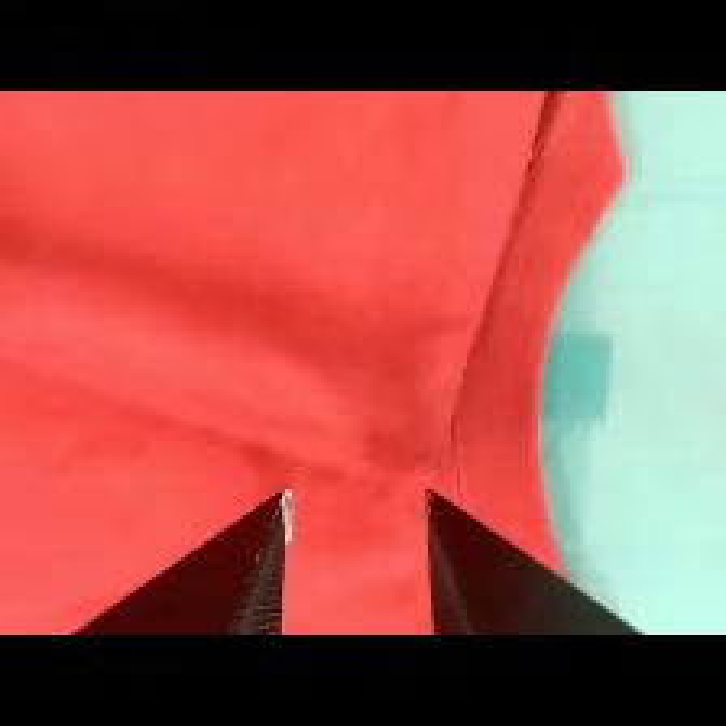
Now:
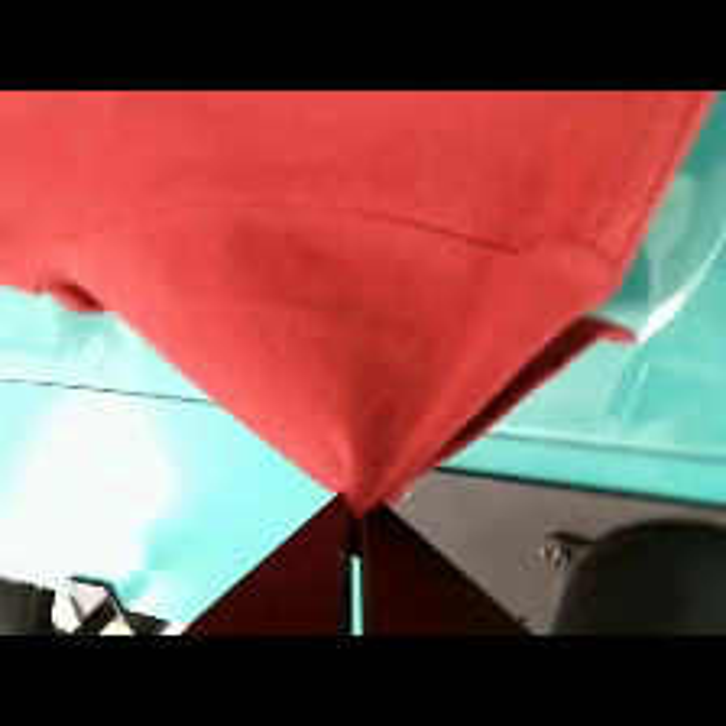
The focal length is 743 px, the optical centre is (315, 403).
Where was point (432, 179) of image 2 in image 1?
out of view
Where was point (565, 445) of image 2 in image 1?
out of view
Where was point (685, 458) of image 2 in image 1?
out of view
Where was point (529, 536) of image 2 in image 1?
out of view
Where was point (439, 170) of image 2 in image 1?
out of view
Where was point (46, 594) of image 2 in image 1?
out of view
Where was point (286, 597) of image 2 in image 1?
on the gripper
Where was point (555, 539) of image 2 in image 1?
out of view
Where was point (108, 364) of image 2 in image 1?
out of view
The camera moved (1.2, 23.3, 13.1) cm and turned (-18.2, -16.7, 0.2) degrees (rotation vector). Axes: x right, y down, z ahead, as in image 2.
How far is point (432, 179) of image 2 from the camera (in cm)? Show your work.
Match in image 1: out of view, so can't triangulate
Estimated depth ≈ 23.3 cm
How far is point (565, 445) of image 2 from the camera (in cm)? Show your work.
Match in image 1: out of view, so can't triangulate
Estimated depth ≈ 28.7 cm
